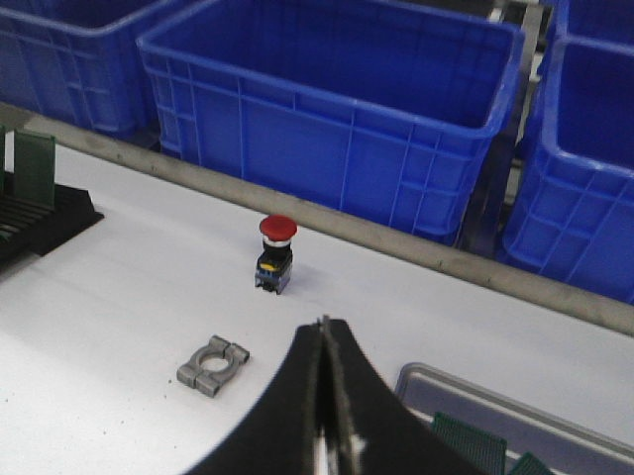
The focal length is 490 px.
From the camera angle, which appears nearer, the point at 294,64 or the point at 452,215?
the point at 452,215

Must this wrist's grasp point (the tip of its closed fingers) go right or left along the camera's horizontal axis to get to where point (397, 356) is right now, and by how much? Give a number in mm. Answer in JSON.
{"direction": "right", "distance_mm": 77}

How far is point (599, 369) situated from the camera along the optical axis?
1.587 ft

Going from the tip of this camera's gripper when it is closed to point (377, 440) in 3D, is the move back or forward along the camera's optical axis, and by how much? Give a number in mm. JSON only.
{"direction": "back", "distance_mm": 48}

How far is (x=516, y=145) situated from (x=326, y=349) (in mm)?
725

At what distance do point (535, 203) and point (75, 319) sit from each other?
465mm

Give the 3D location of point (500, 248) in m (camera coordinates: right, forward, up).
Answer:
(0.217, 0.570, -0.026)

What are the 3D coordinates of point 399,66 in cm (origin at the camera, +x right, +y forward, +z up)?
(13.5, 77.4, 25.2)

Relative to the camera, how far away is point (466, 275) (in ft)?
1.872

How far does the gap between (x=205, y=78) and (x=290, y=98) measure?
0.360ft

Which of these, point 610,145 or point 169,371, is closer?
point 169,371

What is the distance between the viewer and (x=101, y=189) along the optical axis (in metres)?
0.644

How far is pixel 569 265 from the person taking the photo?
52.6 centimetres

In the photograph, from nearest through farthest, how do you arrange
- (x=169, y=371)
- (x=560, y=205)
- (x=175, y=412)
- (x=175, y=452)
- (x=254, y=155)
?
(x=175, y=452) < (x=175, y=412) < (x=169, y=371) < (x=560, y=205) < (x=254, y=155)

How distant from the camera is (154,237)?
0.575 metres

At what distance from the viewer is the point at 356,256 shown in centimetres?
58.8

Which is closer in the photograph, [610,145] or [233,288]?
[233,288]

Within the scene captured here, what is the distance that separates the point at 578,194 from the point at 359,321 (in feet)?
0.808

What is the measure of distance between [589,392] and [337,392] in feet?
1.541

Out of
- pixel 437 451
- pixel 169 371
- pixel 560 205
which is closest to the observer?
pixel 437 451

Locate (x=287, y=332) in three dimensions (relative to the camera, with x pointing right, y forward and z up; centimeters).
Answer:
(-2.5, 47.5, -10.3)

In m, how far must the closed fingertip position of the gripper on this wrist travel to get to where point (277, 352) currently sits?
0.349

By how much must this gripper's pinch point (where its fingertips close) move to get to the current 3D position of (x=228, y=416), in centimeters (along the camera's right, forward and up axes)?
(-7.2, 27.7, -12.0)

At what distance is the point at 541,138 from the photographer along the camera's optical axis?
482 mm

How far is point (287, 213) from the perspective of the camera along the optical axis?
0.629 meters

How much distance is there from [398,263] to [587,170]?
0.730ft

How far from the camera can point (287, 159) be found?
0.594 m
